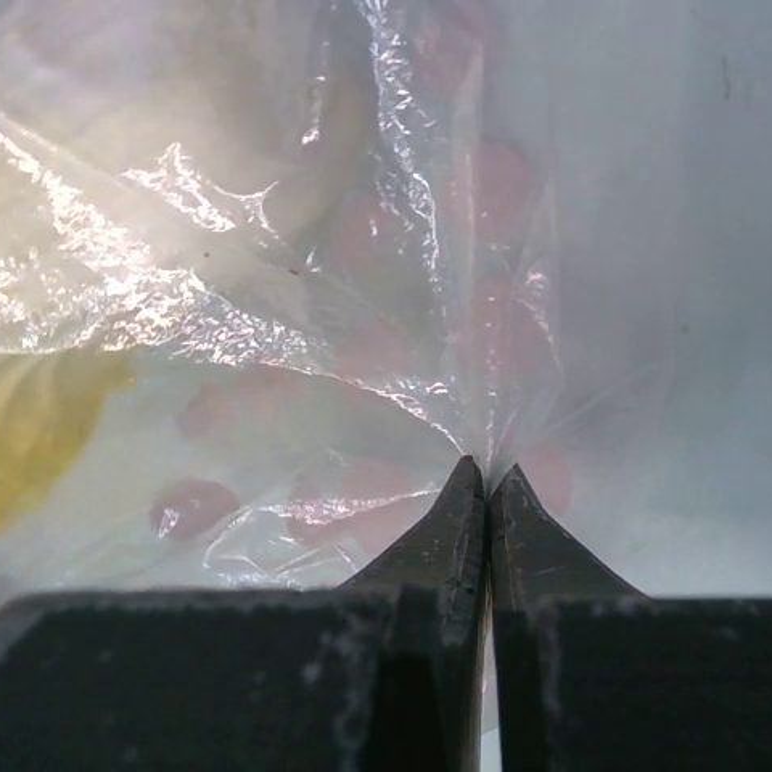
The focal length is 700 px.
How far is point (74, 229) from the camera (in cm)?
21.6
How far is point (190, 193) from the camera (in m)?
0.203
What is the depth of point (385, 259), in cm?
18.3
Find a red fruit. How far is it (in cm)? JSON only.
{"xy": [197, 502], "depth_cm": 22.3}
